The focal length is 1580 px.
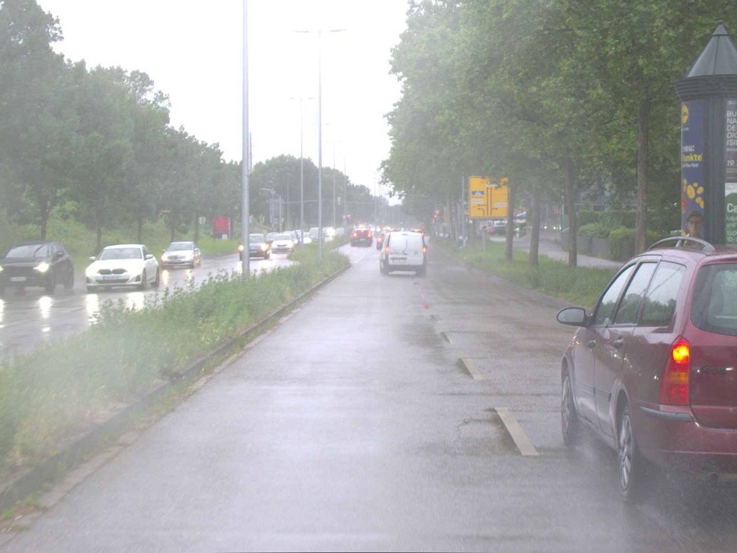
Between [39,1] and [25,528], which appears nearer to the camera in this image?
[25,528]

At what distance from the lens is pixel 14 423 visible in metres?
8.84

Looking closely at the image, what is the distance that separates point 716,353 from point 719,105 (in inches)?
868

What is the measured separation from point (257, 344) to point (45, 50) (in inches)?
1694

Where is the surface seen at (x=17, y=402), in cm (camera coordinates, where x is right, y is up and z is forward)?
(-218, -78, 977)

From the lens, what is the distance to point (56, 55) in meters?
62.0

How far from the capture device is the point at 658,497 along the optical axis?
822cm

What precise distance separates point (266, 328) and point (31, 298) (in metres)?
28.5

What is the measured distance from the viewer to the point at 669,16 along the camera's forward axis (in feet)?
115

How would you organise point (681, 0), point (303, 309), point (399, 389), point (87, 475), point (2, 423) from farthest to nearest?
point (681, 0) > point (303, 309) > point (399, 389) > point (87, 475) > point (2, 423)

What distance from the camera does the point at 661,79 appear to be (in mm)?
36266

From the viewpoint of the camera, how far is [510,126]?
55.7 m

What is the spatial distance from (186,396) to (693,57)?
878 inches

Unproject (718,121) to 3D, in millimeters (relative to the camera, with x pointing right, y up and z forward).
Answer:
(6418, 2811, 29030)

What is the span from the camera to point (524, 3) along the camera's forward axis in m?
35.3

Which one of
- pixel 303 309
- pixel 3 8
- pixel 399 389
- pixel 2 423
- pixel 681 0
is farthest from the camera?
pixel 3 8

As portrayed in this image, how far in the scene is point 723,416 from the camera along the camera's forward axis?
7.69m

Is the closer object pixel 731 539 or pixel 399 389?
pixel 731 539

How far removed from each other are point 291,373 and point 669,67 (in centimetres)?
1924

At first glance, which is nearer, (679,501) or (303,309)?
(679,501)

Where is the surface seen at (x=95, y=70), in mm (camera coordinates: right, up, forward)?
(-13709, 10268, 78931)

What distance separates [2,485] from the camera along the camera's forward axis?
8.39 m

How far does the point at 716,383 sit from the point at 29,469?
13.0ft
